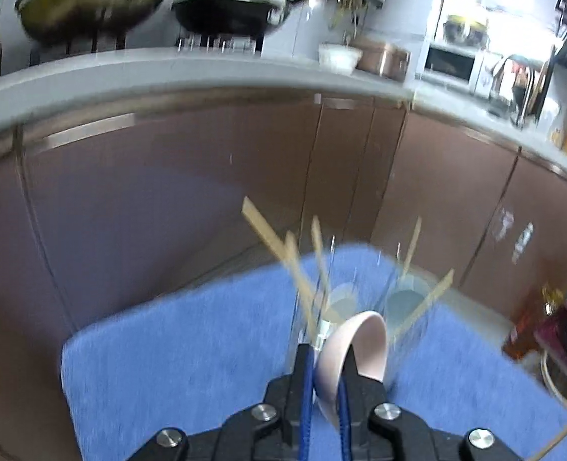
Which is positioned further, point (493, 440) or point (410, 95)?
point (410, 95)

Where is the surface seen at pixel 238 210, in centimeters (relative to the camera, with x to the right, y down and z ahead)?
(-8.3, -3.7, 56.6)

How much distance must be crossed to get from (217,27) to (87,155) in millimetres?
538

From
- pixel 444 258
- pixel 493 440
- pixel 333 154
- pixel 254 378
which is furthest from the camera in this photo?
pixel 444 258

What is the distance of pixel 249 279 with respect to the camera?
0.495 m

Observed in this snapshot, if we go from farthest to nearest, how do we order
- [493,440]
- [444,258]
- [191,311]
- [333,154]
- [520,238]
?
1. [444,258]
2. [520,238]
3. [333,154]
4. [191,311]
5. [493,440]

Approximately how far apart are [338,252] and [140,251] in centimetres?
36.7

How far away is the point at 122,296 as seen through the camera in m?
0.414

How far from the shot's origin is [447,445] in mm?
56

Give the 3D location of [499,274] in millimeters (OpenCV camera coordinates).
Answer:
(839, 150, 982)

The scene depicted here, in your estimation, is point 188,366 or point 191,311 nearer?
point 188,366

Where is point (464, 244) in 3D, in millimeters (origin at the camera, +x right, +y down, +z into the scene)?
(703, 37, 1051)

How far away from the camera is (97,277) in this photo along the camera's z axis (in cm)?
36.7

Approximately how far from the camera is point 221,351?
0.367 meters

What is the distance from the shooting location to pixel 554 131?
1.001 meters

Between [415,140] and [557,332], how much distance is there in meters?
0.859

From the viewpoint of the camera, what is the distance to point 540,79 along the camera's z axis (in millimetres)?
966

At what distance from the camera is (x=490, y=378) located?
0.344 metres

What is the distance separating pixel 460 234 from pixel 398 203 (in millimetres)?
285

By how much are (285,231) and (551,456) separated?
2.293 feet

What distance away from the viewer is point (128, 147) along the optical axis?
1.112 ft

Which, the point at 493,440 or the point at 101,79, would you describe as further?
the point at 101,79

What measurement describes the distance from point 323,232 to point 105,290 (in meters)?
0.644
